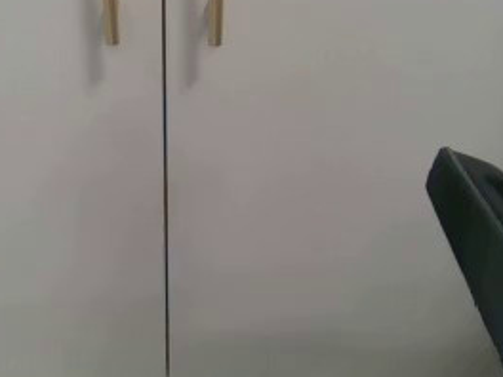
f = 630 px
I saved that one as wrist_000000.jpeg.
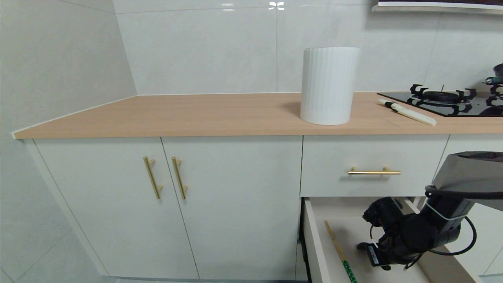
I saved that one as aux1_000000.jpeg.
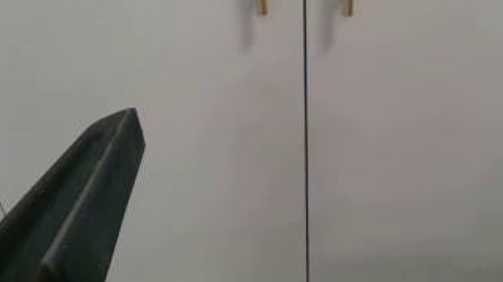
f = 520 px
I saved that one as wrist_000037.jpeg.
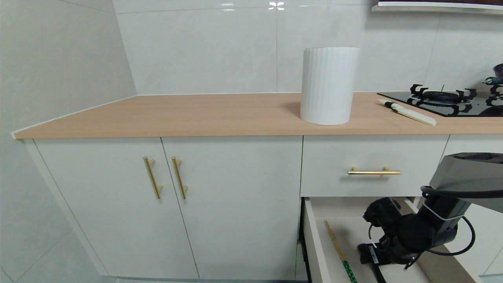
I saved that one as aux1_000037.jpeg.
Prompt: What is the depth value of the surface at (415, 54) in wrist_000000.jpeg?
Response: It's roughly 21.5in from the lens.

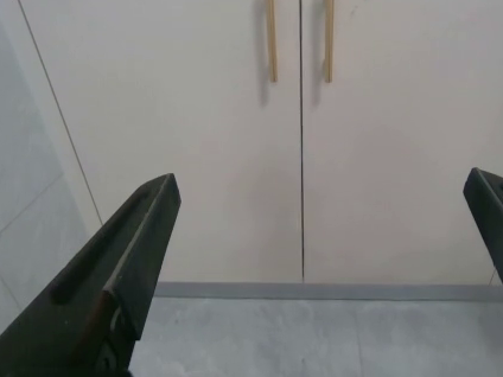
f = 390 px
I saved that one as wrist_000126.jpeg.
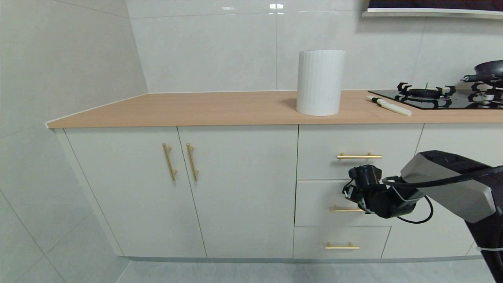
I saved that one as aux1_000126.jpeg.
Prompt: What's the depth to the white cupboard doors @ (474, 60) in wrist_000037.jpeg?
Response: I'd estimate 20.7in.

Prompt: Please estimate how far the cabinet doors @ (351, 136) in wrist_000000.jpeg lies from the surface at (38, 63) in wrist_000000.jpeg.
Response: I'd say 11.3in.

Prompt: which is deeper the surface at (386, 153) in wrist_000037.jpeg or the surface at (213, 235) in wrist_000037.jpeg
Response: The surface at (213, 235) in wrist_000037.jpeg, it's more distant.

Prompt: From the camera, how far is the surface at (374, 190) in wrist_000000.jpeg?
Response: Roughly 24.7in from the viewpoint.

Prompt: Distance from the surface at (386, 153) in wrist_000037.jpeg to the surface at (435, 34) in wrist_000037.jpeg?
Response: Just about 6.2in.

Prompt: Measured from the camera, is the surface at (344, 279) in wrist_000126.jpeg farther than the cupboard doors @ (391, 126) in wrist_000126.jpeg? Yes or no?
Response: Yes

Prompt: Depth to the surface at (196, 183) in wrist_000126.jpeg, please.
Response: Close to 29.5in.

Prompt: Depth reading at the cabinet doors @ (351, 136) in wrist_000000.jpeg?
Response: About 23.1in.

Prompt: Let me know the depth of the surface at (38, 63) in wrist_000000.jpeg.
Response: It's 20.2in away.

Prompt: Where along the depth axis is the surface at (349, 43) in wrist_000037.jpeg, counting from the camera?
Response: It's 20.9in away.

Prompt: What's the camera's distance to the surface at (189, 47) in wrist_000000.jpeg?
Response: Estimated at 20.5in.

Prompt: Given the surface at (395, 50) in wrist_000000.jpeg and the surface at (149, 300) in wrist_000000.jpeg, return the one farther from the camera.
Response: The more distant is the surface at (149, 300) in wrist_000000.jpeg.

